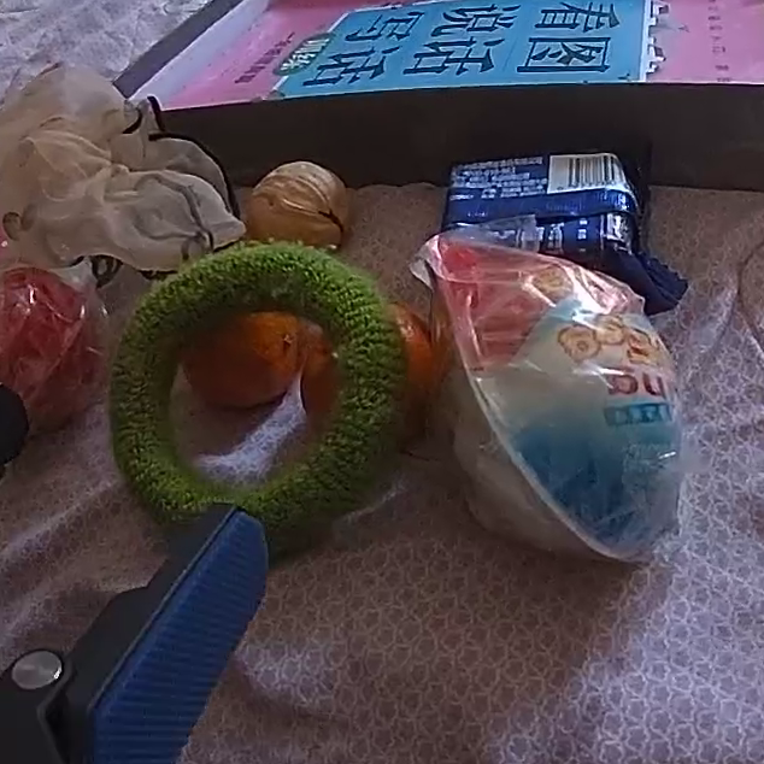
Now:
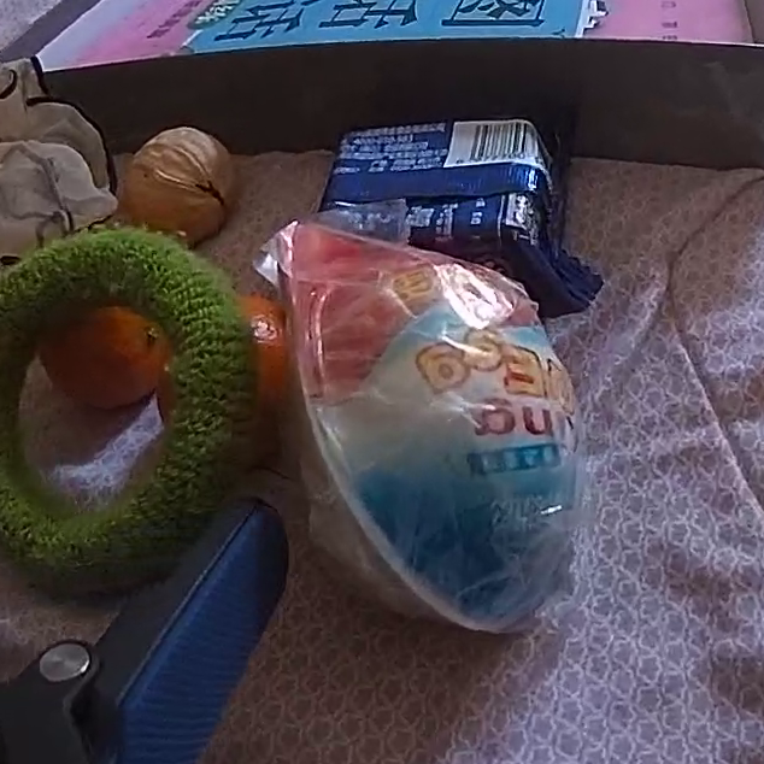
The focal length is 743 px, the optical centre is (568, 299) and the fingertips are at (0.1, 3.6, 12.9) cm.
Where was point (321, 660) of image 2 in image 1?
[465, 602]
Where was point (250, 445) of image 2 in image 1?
[402, 422]
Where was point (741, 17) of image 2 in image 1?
out of view
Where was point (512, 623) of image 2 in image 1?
[634, 554]
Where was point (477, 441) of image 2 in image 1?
[610, 399]
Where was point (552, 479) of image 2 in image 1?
[667, 430]
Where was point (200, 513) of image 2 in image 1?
[364, 477]
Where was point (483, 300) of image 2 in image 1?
[604, 293]
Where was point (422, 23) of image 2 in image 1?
[499, 70]
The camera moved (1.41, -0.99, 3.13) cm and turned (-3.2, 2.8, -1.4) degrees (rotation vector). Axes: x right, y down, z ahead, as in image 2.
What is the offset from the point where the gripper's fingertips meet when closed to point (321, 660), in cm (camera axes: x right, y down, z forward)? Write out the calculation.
Same point in image 1: (465, 602)
Lens distortion: too large to triangulate
Depth by eye: about 11.4 cm
Right of the camera: about -4.3 cm
Down from the camera: about 6.3 cm
Offset = (right, down, depth) - fingertips = (-4.3, 6.3, 11.4) - (0.1, 3.6, 12.9) = (-4.4, 2.7, -1.5) cm
Is that point where the fingertips would close? no
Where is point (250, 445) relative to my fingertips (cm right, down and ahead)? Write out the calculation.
Same point in image 1: (402, 422)
Lens distortion: too large to triangulate
Depth by eye: about 12.1 cm
Right of the camera: about -5.6 cm
Down from the camera: about 2.6 cm
Offset = (right, down, depth) - fingertips = (-5.6, 2.6, 12.1) - (0.1, 3.6, 12.9) = (-5.7, -1.0, -0.8) cm
Is that point where the fingertips would close? no
